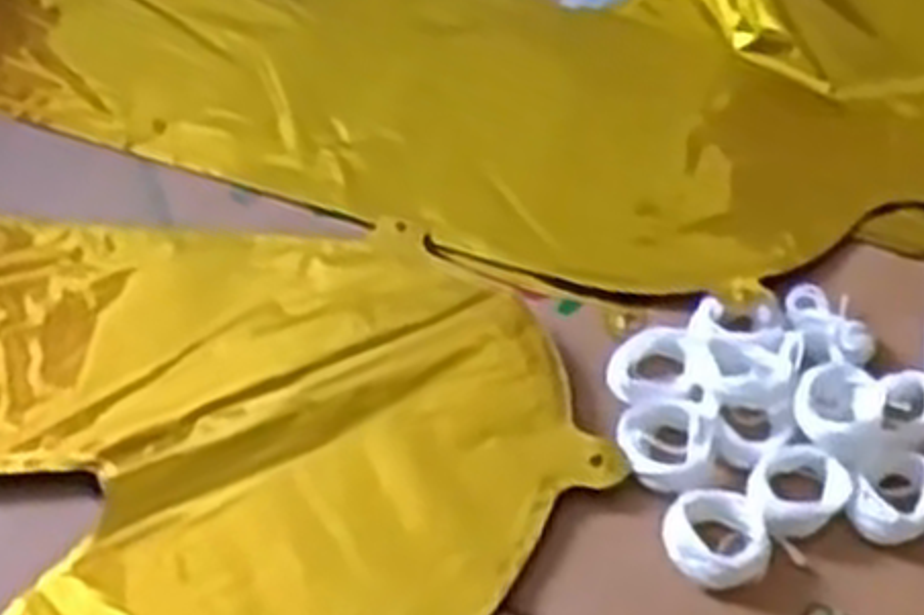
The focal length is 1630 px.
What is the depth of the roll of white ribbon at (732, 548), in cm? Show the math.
Opposite edges: (662, 540), (771, 540)
Physical span ≈ 2.8 cm
Span in the image = 771 - 662 = 109 px
Depth = focal length × physical span / span in the image = 1630 × 2.8 / 109 = 41.9 cm
